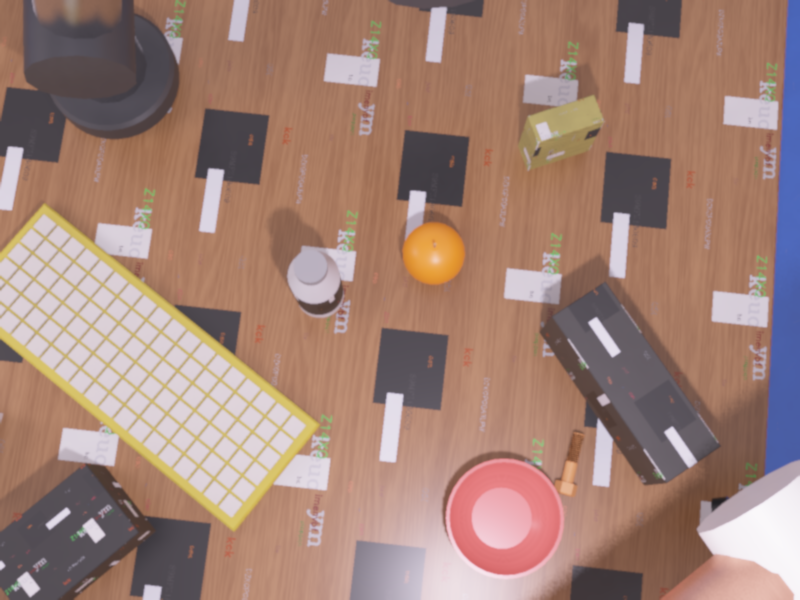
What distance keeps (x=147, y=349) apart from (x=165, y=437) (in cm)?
8.8

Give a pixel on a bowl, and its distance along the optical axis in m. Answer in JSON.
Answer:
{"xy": [505, 518], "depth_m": 1.049}

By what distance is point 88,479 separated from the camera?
98.9 cm

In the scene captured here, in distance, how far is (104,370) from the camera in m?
1.065

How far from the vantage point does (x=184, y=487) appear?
104.4 centimetres

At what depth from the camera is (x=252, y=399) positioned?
1060 millimetres

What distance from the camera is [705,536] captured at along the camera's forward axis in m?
0.749

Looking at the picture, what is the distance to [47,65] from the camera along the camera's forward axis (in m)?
0.960

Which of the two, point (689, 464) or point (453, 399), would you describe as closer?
point (689, 464)

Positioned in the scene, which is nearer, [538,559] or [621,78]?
[538,559]

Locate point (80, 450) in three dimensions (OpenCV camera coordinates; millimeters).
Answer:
(-312, 147, 1064)

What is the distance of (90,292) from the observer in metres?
1.077

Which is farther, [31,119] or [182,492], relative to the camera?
[31,119]

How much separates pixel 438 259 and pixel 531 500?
9.78 inches

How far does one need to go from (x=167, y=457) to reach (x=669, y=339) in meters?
0.506

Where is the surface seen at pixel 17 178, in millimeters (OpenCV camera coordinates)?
(-392, -124, 1117)

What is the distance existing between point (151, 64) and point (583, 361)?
0.524 metres

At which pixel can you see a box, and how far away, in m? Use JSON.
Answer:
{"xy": [560, 132], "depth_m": 1.035}

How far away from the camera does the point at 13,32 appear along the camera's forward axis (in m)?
1.147
